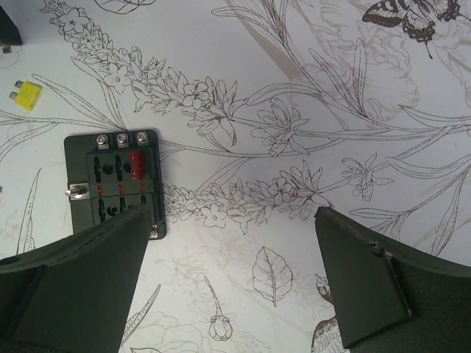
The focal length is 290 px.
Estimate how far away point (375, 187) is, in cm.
23.7
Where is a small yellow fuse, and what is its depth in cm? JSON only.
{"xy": [26, 97], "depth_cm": 21.9}
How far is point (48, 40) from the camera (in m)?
0.22
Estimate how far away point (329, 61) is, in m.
0.23
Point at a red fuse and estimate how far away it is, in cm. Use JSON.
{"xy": [137, 165], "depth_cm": 20.0}
